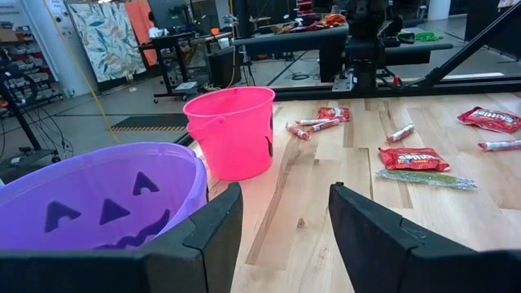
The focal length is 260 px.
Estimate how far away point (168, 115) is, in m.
3.634
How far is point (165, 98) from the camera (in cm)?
452.0
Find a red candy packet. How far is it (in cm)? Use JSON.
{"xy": [418, 159], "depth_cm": 38.9}
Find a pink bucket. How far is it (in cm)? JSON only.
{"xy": [226, 149], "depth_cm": 38.3}
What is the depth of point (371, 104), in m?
0.638
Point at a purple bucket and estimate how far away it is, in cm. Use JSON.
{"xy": [103, 199], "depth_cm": 25.4}
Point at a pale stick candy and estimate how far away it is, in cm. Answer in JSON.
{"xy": [429, 178], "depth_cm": 35.5}
